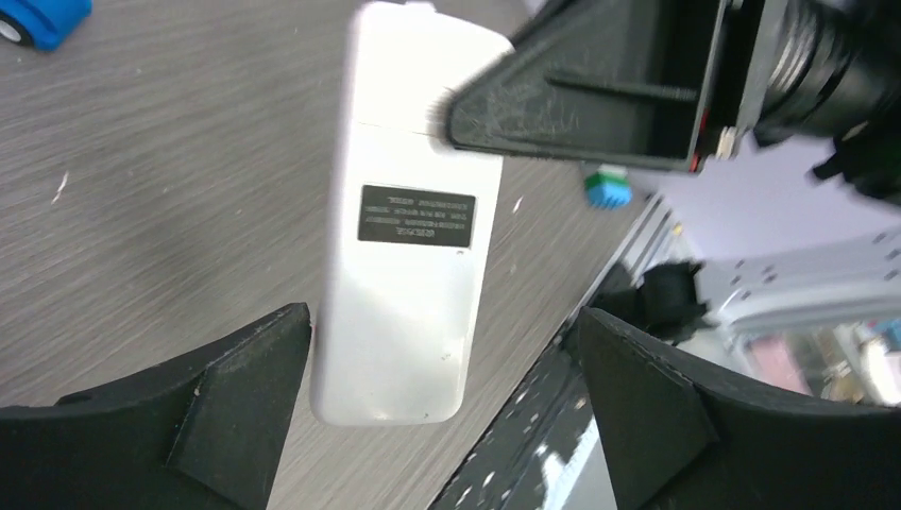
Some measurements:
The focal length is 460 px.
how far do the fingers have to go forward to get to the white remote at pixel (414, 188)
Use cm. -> 2.4 cm
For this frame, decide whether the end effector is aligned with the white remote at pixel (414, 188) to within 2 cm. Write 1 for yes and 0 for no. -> 0
